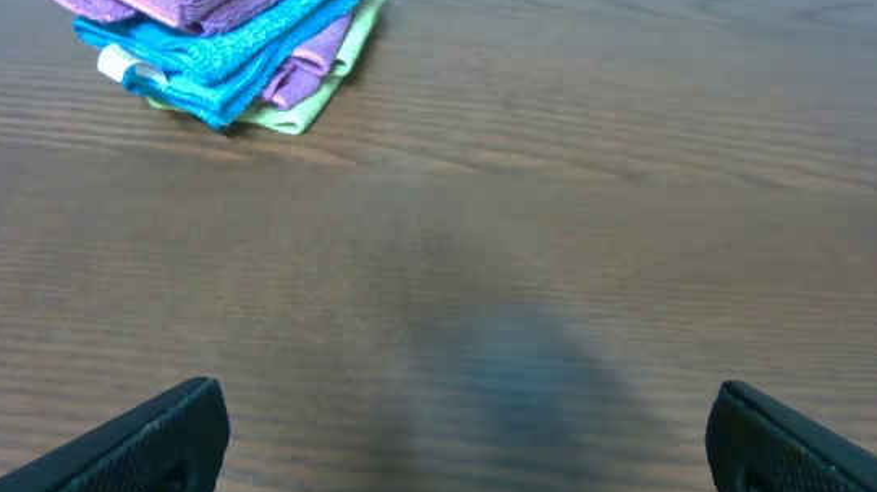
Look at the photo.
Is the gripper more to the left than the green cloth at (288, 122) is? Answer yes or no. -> No
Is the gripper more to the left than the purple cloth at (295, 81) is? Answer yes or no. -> No
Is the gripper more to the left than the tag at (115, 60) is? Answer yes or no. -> No
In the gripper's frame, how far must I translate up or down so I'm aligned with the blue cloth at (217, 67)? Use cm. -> 2.5 cm up
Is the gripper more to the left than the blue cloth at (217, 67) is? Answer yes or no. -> No
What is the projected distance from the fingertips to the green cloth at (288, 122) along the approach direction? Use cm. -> About 24.2 cm
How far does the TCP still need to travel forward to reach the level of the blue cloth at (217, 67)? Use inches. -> About 8.1 in
